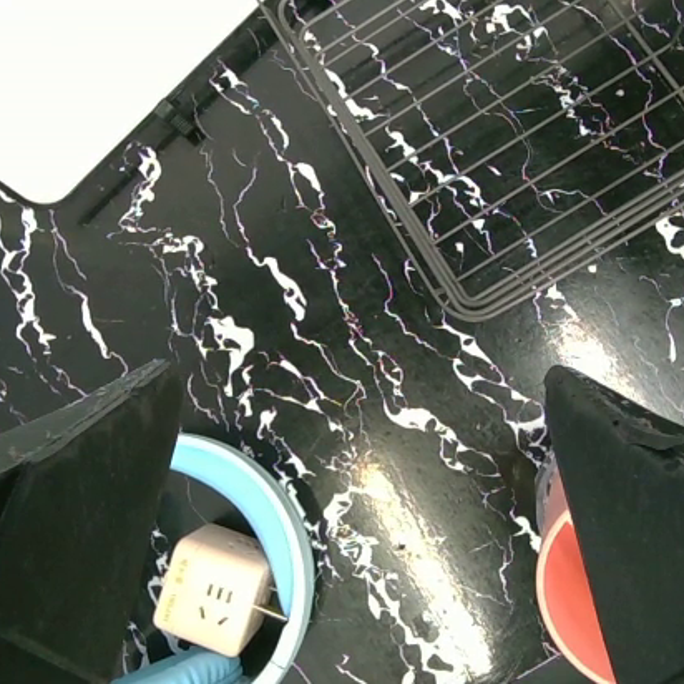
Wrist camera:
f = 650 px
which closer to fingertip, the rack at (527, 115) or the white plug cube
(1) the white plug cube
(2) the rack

(1) the white plug cube

